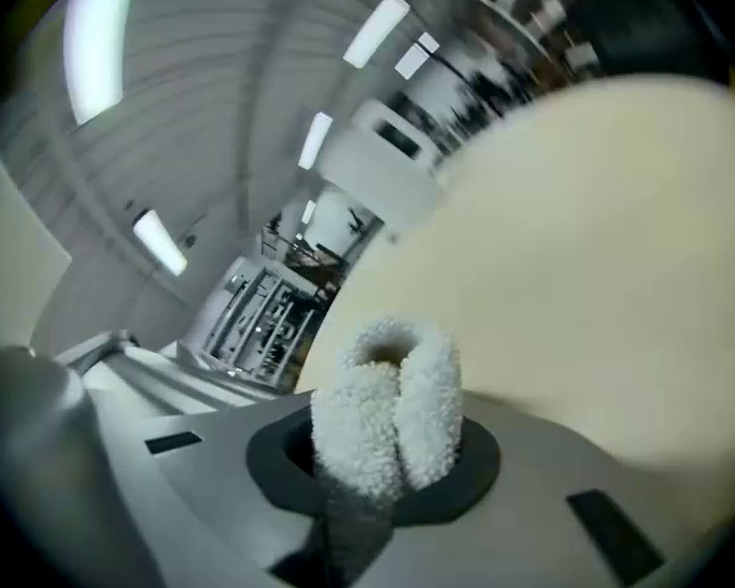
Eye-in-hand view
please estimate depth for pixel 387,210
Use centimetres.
35 cm.
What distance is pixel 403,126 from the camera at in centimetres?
28 cm.
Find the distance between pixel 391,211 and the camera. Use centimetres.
35 cm.
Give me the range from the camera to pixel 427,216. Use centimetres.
33 cm.
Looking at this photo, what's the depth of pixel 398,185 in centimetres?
32 cm.
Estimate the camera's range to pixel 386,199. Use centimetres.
34 cm.
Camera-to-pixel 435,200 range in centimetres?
32 cm.
